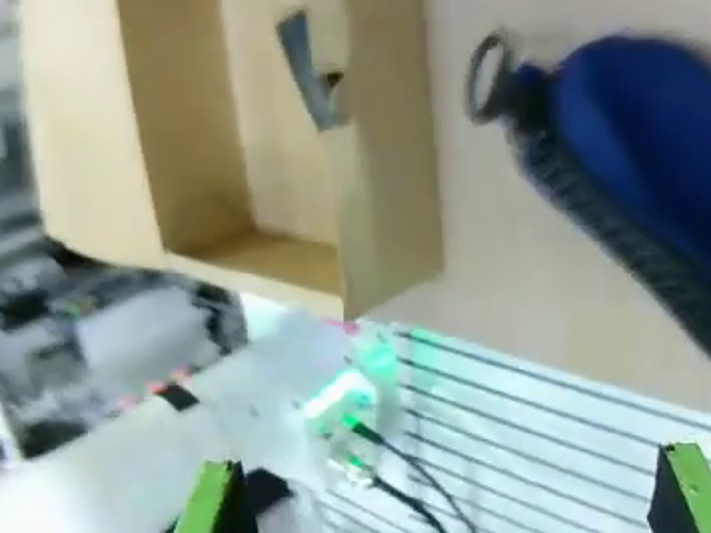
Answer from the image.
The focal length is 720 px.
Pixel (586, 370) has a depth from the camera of 39.3 cm.
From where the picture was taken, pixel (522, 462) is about 64.7 cm away.
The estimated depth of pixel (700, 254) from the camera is 23.5 cm.
